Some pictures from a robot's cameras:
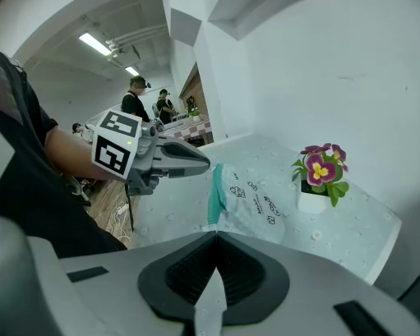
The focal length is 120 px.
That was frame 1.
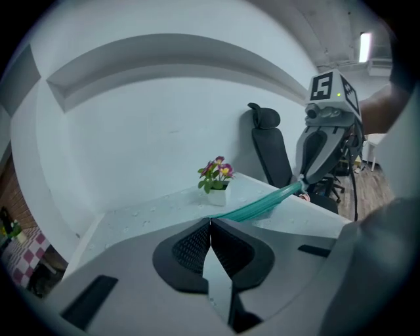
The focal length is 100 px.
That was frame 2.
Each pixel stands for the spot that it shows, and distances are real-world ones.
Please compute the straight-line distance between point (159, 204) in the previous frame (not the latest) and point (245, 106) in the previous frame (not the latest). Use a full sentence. The vector from point (159, 204) in the previous frame (not the latest) to point (245, 106) in the previous frame (not the latest) has a length of 74 cm.
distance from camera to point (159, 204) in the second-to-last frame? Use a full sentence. Point (159, 204) in the second-to-last frame appears at a camera distance of 38 cm.
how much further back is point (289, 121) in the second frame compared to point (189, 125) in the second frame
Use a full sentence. From the viewpoint, point (289, 121) in the second frame is farther than point (189, 125) in the second frame by approximately 40 cm.
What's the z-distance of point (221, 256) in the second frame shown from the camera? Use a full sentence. By my estimate, point (221, 256) in the second frame shown is 8 cm from the camera.
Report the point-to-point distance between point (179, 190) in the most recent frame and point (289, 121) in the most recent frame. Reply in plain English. Straight-line distance, point (179, 190) in the most recent frame to point (289, 121) in the most recent frame: 130 cm.
